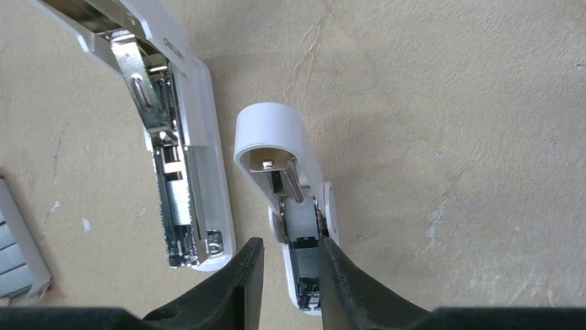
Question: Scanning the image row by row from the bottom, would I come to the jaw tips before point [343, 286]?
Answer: No

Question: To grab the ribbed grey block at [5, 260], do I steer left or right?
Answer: Left

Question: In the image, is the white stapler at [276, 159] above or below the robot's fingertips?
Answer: Above

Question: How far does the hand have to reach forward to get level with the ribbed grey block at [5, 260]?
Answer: Approx. 2.7 cm

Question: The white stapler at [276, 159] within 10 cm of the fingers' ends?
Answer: Yes

